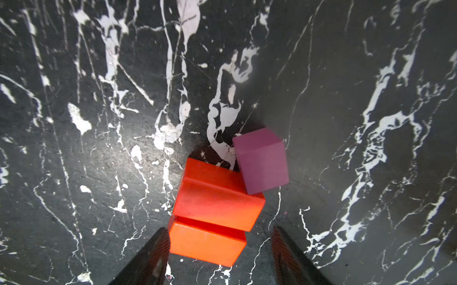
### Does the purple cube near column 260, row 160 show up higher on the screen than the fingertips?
yes

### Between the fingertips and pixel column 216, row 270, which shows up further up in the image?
the fingertips

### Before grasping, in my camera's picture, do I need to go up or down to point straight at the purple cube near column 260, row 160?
up

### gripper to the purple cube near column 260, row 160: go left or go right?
right

